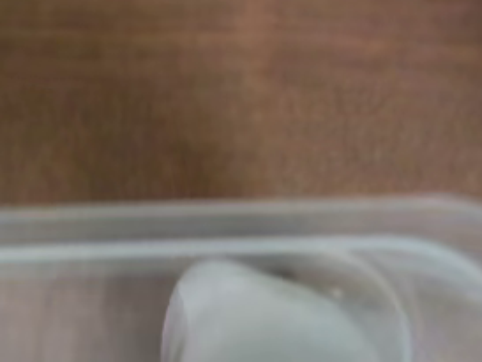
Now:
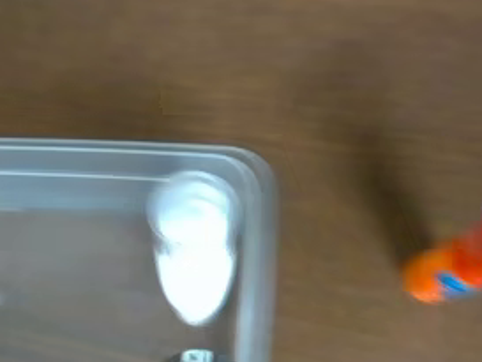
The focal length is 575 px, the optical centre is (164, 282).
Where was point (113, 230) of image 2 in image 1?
[37, 289]
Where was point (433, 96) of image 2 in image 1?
out of view
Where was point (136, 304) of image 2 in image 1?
out of view
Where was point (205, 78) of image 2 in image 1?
out of view
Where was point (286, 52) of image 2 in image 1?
out of view
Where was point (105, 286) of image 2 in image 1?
out of view
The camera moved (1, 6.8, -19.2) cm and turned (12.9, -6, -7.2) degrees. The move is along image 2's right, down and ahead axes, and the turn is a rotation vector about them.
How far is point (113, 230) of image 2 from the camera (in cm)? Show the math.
In image 1: (37, 289)
Lens distortion: small
With the camera's turn undone = (37, 289) rotated by (-12.9, 6, 7.2) degrees = (89, 407)
Shift in y = 407 - 230 = 177 px
Pixels from centre = 407 - 282 = 125 px
Depth = (focal length · move down - pixels from centre · move ahead) / shift = (575 · 6.8 - 125 · (-19.2)) / 177 = (3910 - (-2400)) / 177 = 6310 / 177 = 35.6 cm
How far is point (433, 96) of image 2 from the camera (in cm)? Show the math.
In image 1: out of view, so can't triangulate
Depth ≈ 34.3 cm
